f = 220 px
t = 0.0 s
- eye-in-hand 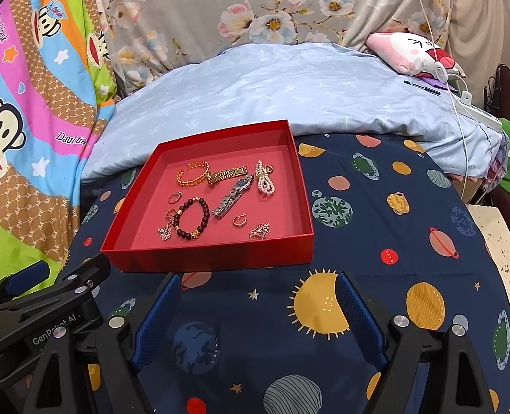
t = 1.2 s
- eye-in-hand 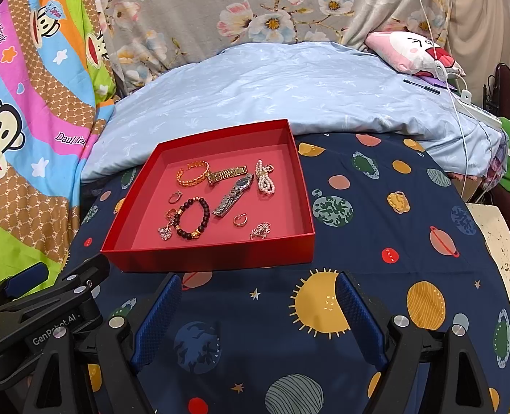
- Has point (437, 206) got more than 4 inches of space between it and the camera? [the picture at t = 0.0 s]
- Yes
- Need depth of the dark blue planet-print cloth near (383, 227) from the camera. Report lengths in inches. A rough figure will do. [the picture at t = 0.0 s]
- 9 inches
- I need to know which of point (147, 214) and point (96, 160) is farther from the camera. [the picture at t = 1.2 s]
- Point (96, 160)
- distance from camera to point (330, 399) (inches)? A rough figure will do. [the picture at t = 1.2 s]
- 5 inches
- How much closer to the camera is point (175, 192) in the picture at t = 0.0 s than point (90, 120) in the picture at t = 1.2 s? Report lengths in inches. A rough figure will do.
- 7 inches
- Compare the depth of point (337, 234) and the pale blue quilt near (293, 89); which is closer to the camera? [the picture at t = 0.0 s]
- Point (337, 234)
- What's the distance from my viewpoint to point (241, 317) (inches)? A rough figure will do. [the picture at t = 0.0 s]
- 8 inches
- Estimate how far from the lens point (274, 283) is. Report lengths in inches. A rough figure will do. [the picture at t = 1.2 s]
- 8 inches
